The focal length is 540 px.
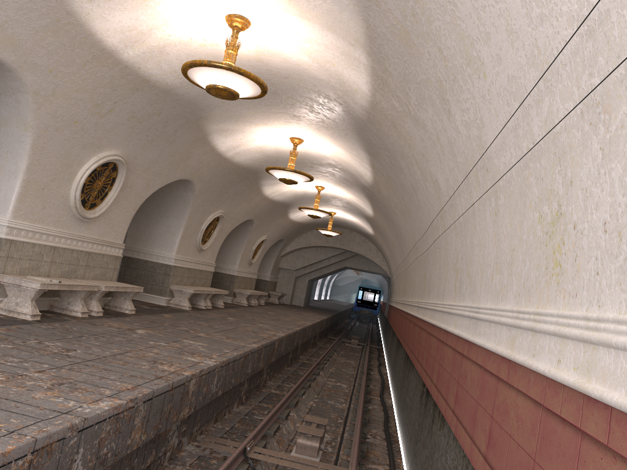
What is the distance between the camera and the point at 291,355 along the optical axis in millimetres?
14272

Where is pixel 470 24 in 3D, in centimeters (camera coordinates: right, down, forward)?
(89, -119, 308)

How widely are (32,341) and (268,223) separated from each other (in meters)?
13.9

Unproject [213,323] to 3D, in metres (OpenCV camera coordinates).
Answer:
(-2.04, 1.80, 11.06)

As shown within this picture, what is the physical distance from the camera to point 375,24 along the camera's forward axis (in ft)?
15.5

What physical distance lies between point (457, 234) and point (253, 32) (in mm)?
3574

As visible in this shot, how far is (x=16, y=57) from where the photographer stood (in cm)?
588

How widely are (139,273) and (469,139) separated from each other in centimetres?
1073

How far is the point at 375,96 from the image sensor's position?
6.44 m

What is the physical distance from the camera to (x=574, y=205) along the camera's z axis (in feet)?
6.81

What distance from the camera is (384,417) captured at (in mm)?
9996

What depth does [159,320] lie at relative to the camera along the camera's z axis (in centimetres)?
969

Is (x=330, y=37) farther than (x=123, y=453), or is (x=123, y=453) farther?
(x=330, y=37)

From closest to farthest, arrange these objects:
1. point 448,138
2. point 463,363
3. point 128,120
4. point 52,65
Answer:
point 463,363 < point 448,138 < point 52,65 < point 128,120

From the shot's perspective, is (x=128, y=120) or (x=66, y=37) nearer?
(x=66, y=37)

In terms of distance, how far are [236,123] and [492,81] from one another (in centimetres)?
753

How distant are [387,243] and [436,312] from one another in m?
12.1

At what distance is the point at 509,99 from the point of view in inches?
112

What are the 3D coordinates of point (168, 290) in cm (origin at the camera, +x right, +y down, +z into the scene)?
(-348, 134, 1299)

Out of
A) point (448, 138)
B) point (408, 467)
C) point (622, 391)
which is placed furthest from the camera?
point (408, 467)

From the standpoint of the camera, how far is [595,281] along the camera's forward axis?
5.99 ft

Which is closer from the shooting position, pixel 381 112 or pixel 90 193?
pixel 381 112

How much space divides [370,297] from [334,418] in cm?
3706
